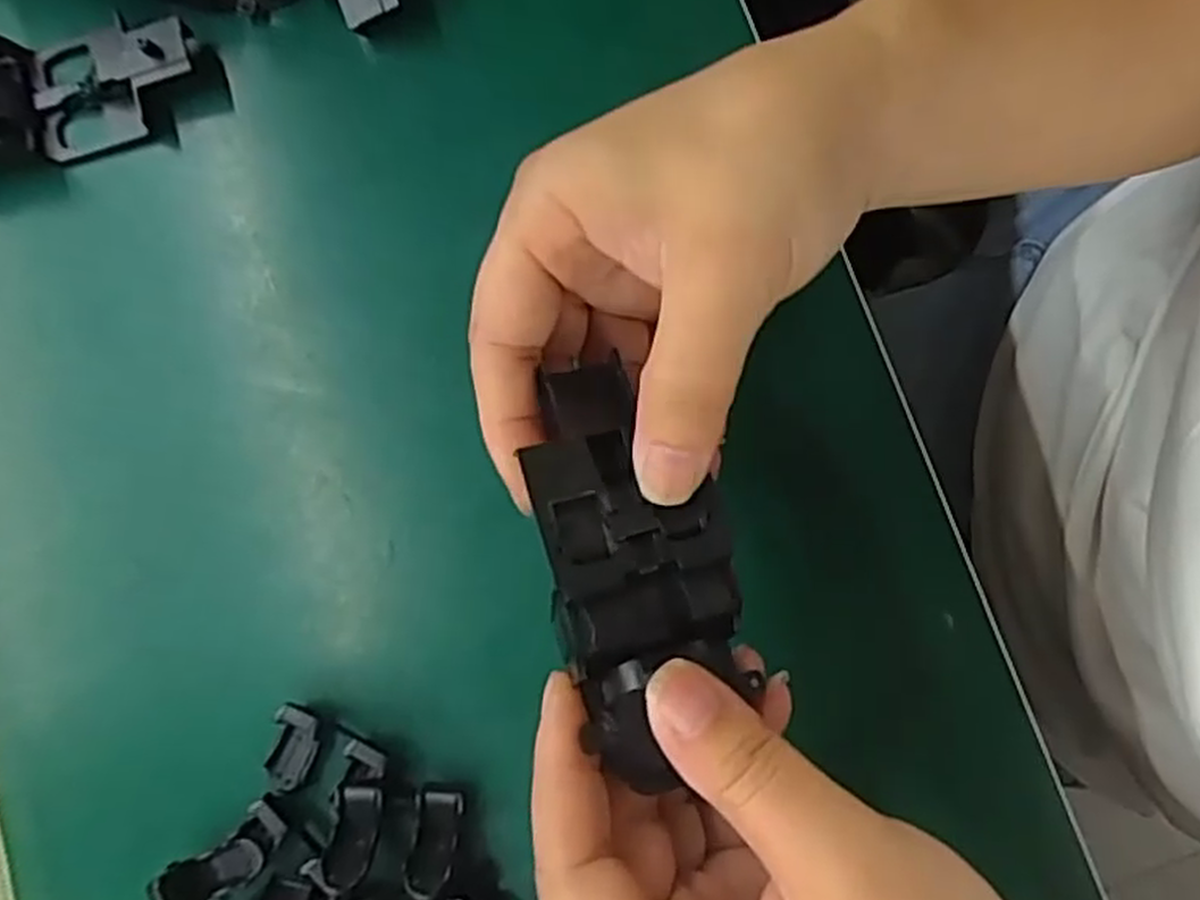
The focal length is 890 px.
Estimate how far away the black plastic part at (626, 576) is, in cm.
20.9
